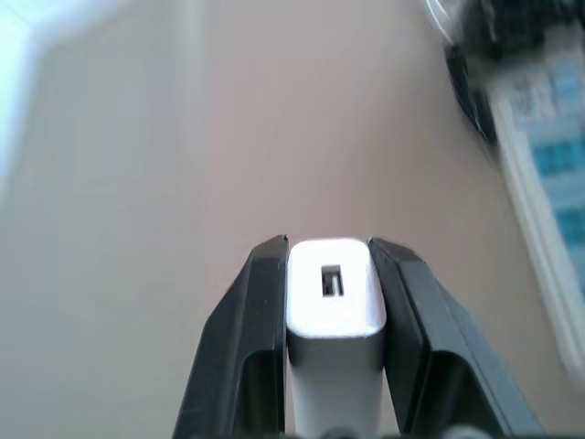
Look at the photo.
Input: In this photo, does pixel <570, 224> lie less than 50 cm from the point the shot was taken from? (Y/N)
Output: Y
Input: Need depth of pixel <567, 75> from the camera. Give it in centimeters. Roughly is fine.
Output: approx. 22 cm
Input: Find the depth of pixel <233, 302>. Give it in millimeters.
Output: approx. 72 mm
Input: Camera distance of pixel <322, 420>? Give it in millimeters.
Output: approx. 87 mm
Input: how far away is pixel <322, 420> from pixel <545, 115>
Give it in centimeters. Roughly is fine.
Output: approx. 23 cm
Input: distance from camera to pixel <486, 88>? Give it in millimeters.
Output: approx. 242 mm
